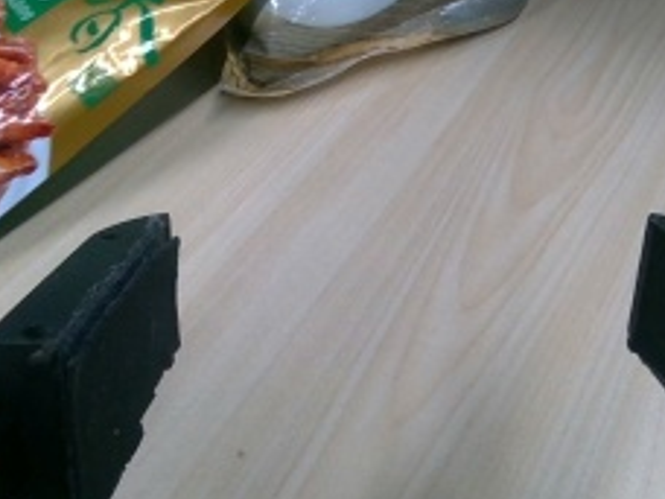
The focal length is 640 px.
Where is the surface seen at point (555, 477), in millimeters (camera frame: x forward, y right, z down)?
(155, 54, 55)

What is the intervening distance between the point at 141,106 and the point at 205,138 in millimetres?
32

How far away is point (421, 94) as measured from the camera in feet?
0.770

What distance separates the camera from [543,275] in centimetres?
18.7

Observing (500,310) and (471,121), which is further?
(471,121)

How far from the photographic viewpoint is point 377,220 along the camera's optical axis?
0.201 meters

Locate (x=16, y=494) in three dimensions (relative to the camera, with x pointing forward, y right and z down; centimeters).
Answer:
(7.0, -3.4, 2.6)

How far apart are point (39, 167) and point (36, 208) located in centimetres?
1.5

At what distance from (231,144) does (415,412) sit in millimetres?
113

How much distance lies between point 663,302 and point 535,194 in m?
0.119

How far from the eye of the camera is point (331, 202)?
8.11 inches

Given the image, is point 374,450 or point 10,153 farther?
point 10,153

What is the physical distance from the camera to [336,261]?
0.633ft

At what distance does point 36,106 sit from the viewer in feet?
0.669

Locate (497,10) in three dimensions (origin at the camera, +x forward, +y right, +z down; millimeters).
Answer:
(249, 67, -97)

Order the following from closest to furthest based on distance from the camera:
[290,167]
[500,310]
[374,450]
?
[374,450]
[500,310]
[290,167]

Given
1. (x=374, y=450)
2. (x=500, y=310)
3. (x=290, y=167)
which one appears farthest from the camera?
(x=290, y=167)

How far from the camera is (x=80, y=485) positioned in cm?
7.0

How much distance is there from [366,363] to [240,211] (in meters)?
0.066

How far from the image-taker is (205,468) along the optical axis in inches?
6.26

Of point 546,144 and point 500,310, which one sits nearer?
point 500,310

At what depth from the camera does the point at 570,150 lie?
21.6cm

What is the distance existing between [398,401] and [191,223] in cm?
8.6
